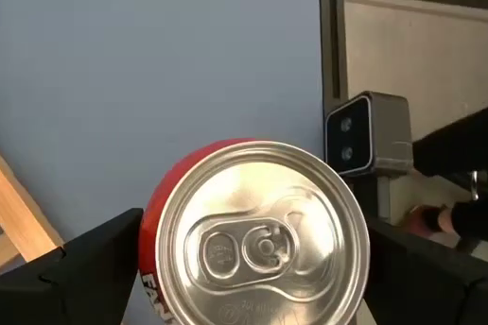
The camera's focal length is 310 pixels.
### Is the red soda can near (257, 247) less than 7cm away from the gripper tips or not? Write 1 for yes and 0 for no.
1

